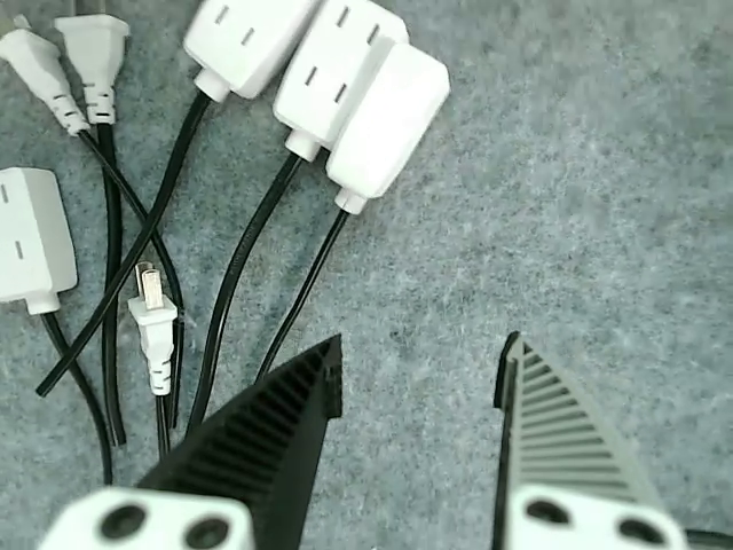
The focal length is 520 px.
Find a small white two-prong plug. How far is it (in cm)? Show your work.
Location: (154, 312)
Edges: (140, 263), (170, 372)
Apparent size = √((170 − 140)² + (372 − 263)²) = 113 px
Actual size ≈ 4.3 cm
Depth = focal length × actual size / apparent size = 520 × 4.3 / 113 = 19.8 cm
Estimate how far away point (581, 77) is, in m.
0.178
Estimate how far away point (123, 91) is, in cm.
19.8
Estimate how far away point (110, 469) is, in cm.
21.2
